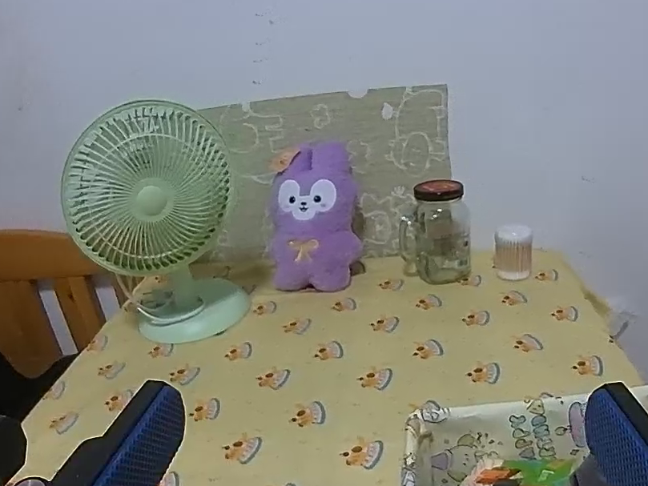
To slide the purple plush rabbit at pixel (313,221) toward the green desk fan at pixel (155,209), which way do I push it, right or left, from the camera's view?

Left

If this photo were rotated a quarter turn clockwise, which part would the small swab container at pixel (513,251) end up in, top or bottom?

Bottom

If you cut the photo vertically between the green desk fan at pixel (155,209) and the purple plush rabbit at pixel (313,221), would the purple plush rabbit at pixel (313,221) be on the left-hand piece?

No

